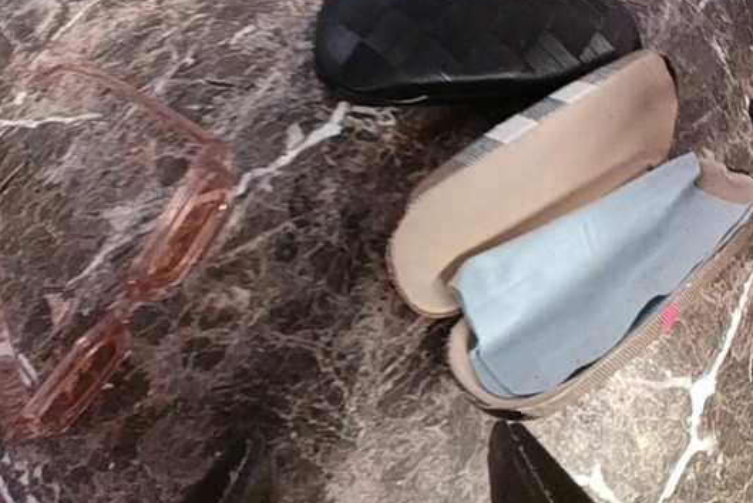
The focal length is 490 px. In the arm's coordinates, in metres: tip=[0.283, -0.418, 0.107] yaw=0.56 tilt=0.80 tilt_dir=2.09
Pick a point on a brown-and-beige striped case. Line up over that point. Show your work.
Brown-and-beige striped case: at (541, 167)
Where the gripper would land: (372, 415)
Error right in the image ≈ 0.064 m
Error up in the image ≈ 0.089 m
Image right, in the arm's axes = (cos(yaw), sin(yaw)) = (cos(0.56), sin(0.56)) = (0.847, 0.531)
Image up, in the arm's axes = (-sin(yaw), cos(yaw)) = (-0.531, 0.847)
Move = error right × image right + error up × image up = 0.064 × (0.847, 0.531) + 0.089 × (-0.531, 0.847) = (0.007, 0.109) m
Goal = tip + move = (0.283, -0.418) + (0.007, 0.109) = (0.290, -0.309) m
Distance to move = √(0.007² + 0.109²) = 0.109 m
Lined up before the move (within 0.02 m)? 0.109 ≥ 0.02, so no
